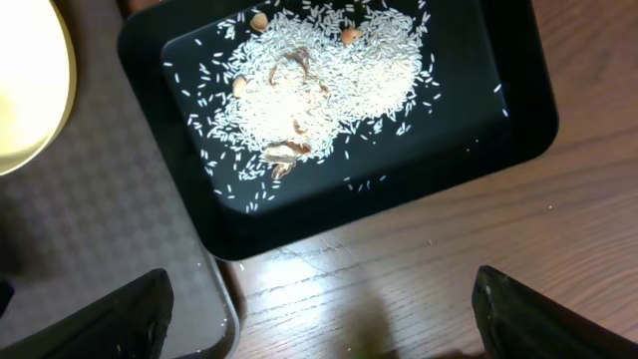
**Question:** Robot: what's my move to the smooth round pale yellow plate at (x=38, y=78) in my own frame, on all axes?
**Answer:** left by 8.8 inches, up by 1.5 inches, forward by 7.5 inches

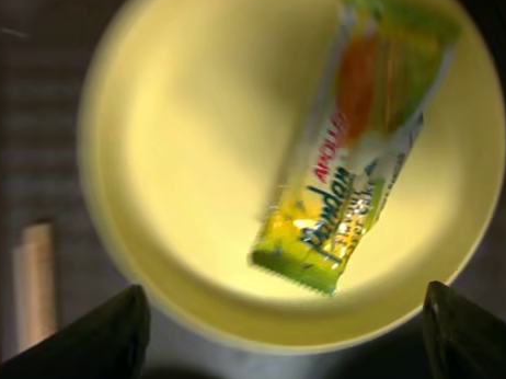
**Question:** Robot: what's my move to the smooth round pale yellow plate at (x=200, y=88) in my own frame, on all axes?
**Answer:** left by 1.4 inches, up by 1.7 inches, forward by 3.7 inches

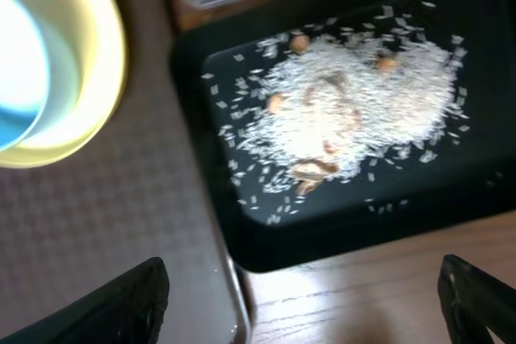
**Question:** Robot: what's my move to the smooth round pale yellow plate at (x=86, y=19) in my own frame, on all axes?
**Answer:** left by 6.6 inches, up by 3.1 inches, forward by 7.8 inches

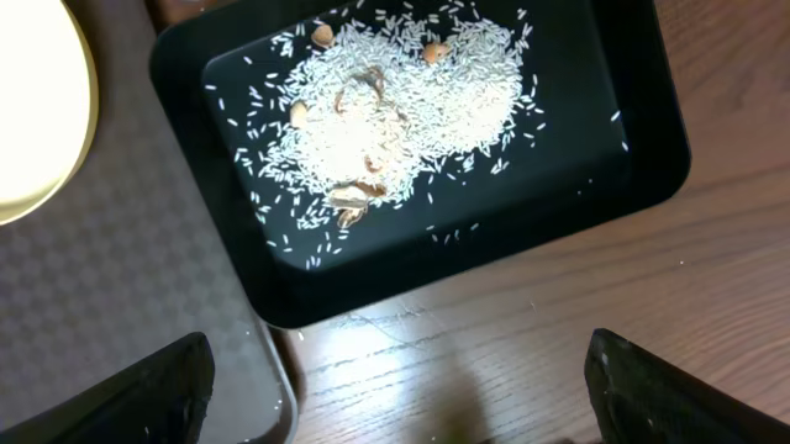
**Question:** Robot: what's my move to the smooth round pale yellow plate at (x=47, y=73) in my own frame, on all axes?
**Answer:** left by 8.7 inches, up by 2.0 inches, forward by 7.7 inches

